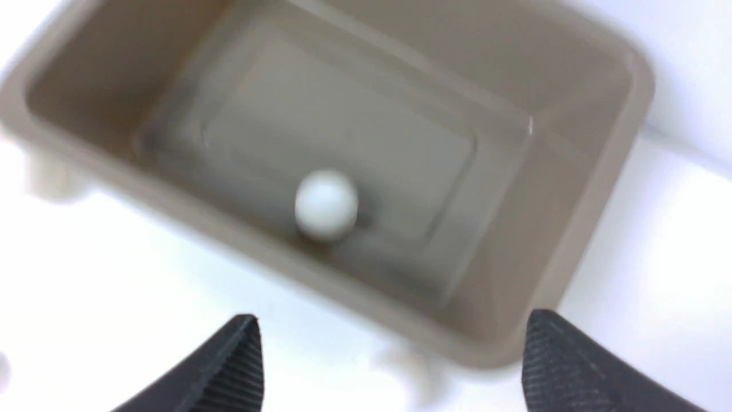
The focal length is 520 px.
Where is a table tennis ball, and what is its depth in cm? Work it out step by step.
Position in the image: (326, 199)
Edge pixels: (295, 205), (357, 205)
Span in the image = 357 - 295 = 62 px
Physical span ≈ 3.7 cm
Depth = focal length × physical span / span in the image = 520 × 3.7 / 62 = 31.0 cm
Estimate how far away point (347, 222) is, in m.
0.32
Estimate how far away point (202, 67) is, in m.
0.36
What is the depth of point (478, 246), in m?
0.36
